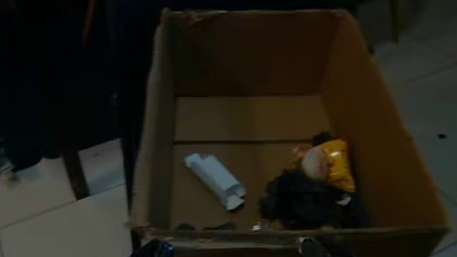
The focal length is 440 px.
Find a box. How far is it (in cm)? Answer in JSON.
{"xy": [247, 83], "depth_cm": 80.2}
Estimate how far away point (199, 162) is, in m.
0.682
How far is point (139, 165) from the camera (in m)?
0.465
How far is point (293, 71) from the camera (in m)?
0.788
